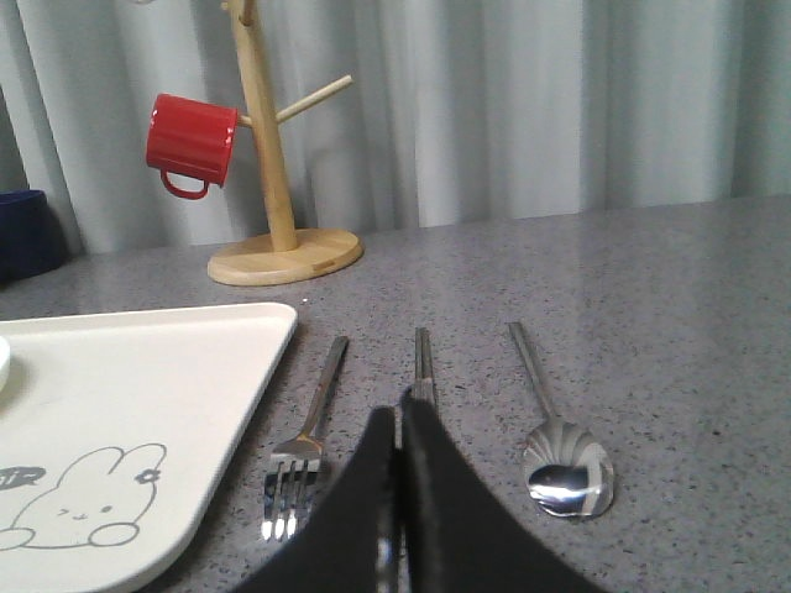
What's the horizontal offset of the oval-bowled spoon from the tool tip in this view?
right: 70 mm
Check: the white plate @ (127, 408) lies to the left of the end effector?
yep
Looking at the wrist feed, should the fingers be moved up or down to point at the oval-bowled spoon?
down
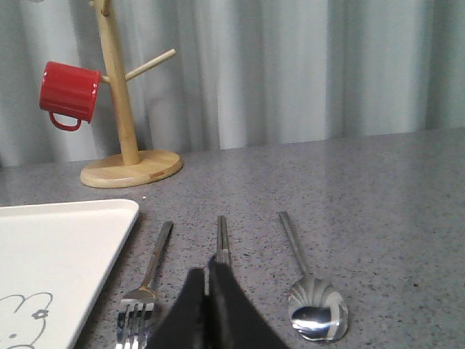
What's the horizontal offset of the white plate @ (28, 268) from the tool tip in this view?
left: 157 mm
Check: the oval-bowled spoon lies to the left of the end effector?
nope
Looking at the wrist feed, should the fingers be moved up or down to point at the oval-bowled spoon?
down
